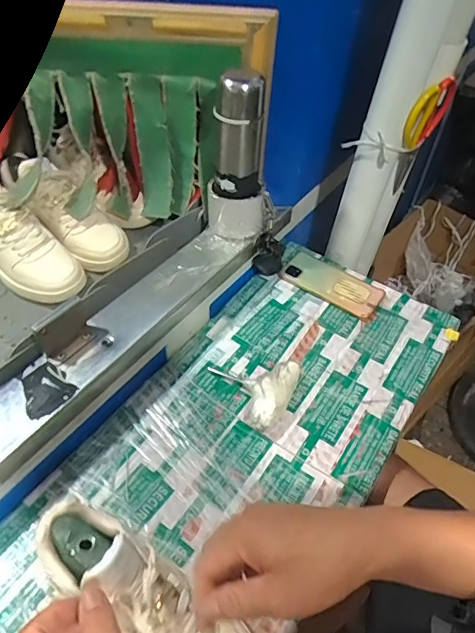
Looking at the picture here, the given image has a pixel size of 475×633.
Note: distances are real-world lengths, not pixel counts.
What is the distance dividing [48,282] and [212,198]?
274mm

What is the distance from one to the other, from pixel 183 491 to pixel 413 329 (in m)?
0.429

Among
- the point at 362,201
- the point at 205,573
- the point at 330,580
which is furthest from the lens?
the point at 362,201

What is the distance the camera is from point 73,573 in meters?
0.423

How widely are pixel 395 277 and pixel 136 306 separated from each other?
46.07 inches

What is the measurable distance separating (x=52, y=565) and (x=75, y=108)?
1.976 feet

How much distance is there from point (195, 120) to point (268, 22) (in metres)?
0.165

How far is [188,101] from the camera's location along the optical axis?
0.698 metres

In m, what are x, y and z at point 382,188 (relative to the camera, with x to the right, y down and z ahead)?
(0.234, -0.205, 0.767)

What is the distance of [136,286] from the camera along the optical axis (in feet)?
2.198

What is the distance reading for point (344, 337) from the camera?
73.7 centimetres

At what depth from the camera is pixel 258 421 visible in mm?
595

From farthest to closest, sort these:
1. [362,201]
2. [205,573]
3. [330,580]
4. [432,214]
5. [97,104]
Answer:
[432,214] > [362,201] > [97,104] > [205,573] > [330,580]

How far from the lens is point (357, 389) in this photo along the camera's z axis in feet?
2.182

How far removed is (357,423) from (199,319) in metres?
0.277

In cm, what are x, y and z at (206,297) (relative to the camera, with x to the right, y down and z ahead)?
(-4.8, -3.0, 74.0)

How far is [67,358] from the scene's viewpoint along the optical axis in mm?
584

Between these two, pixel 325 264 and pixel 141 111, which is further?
pixel 325 264

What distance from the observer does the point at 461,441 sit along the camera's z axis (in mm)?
1398

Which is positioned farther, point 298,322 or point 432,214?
point 432,214

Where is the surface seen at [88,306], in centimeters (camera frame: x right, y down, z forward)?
(-19.4, -1.3, 62.0)

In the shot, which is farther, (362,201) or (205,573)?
(362,201)
